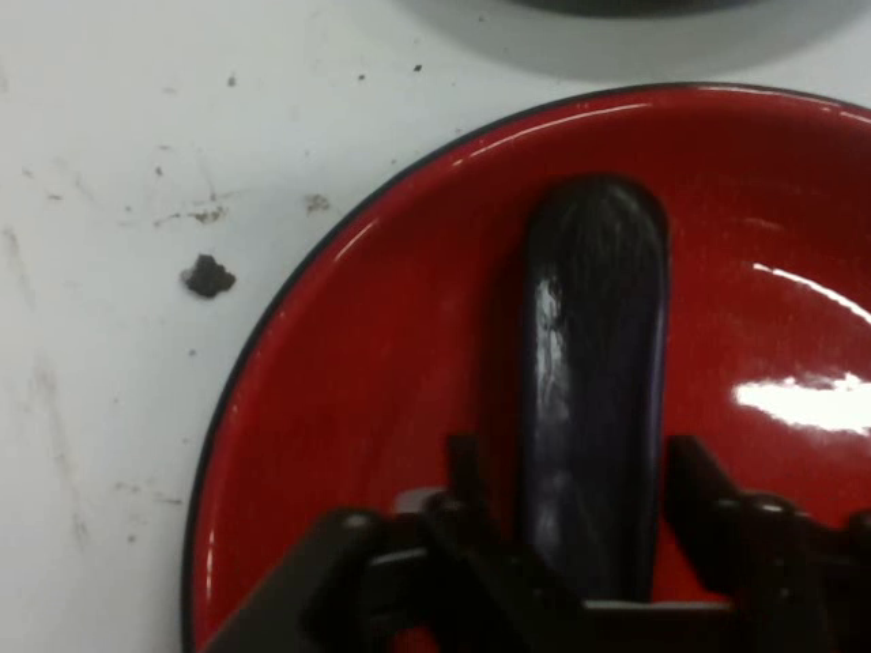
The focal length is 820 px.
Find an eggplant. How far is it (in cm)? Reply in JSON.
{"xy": [596, 244], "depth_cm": 20.7}
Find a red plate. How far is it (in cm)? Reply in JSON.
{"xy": [383, 353], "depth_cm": 23.1}
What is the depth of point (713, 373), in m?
0.231
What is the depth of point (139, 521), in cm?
23.1
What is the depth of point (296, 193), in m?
0.264
